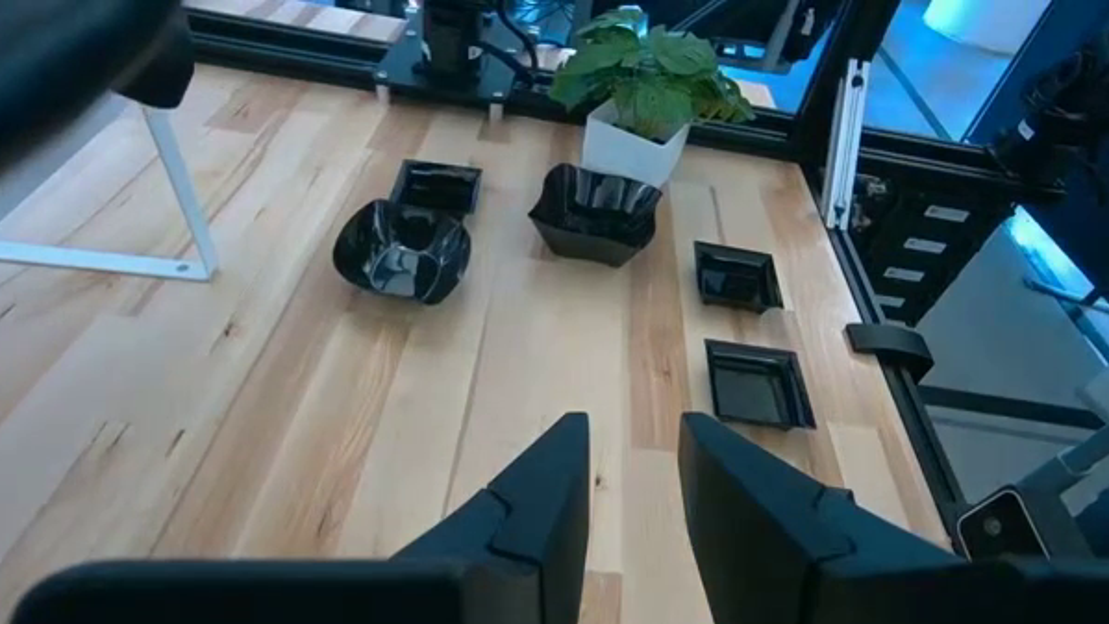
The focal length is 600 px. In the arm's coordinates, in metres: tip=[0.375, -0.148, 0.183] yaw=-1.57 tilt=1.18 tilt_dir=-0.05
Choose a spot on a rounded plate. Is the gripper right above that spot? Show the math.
Rounded plate: pixel (402, 250)
Going straight down, the gripper lands: below the image
Offset right in the image ~ -0.113 m
Offset up in the image ~ 0.266 m
Image right, in the arm's axes = (cos(yaw), sin(yaw)) = (cos(-1.57), sin(-1.57)) = (0.001, -1.000)
Image up, in the arm's axes = (-sin(yaw), cos(yaw)) = (1.000, 0.001)
Move = offset right * image right + offset up * image up = -0.113 * (0.001, -1.000) + 0.266 * (1.000, 0.001) = (0.266, 0.113) m
Target = tip + move = (0.375, -0.148) + (0.266, 0.113) = (0.641, -0.035) m
Length of the move = sqrt(0.266**2 + 0.113**2) = 0.289 m
Lined up (within 0.02 m)? 0.289 >= 0.02, so no
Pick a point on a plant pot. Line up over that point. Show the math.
Plant pot: pixel (632, 143)
Going straight down, the gripper lands: below the image
Offset right in the image ~ 0.040 m
Offset up in the image ~ 0.374 m
Image right, in the arm's axes = (cos(yaw), sin(yaw)) = (cos(-1.57), sin(-1.57)) = (0.001, -1.000)
Image up, in the arm's axes = (-sin(yaw), cos(yaw)) = (1.000, 0.001)
Move = offset right * image right + offset up * image up = 0.040 * (0.001, -1.000) + 0.374 * (1.000, 0.001) = (0.374, -0.040) m
Target = tip + move = (0.375, -0.148) + (0.374, -0.040) = (0.749, -0.188) m
Length of the move = sqrt(0.374**2 + (-0.040)**2) = 0.376 m
Already lined up (within 0.02 m)? 0.376 >= 0.02, so no
